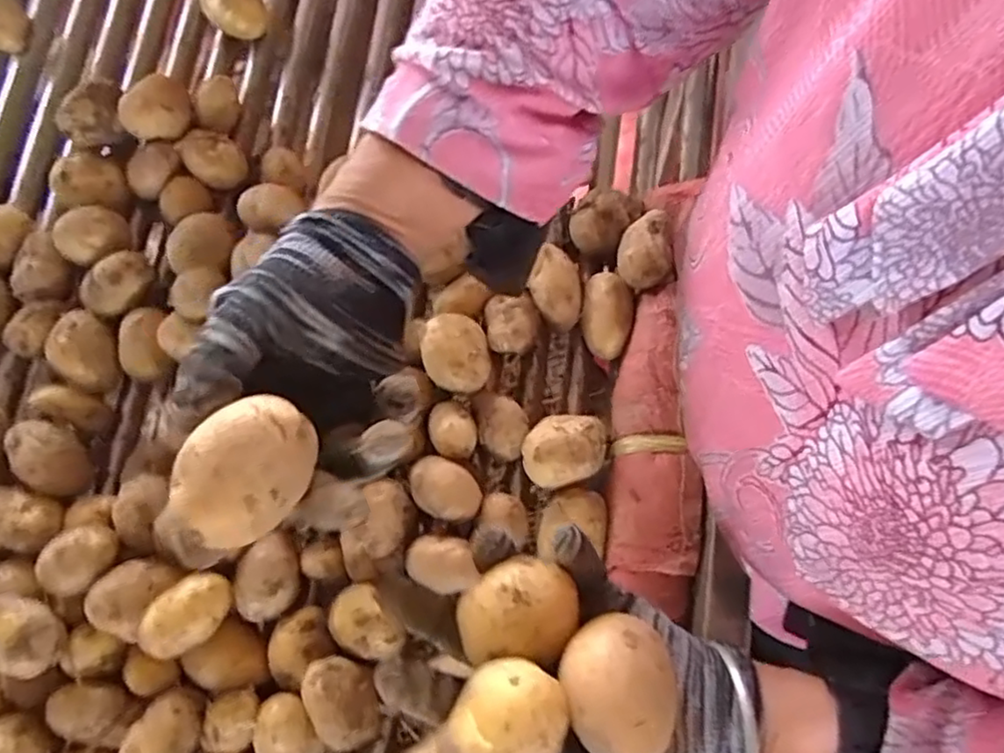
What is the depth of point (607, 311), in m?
0.421
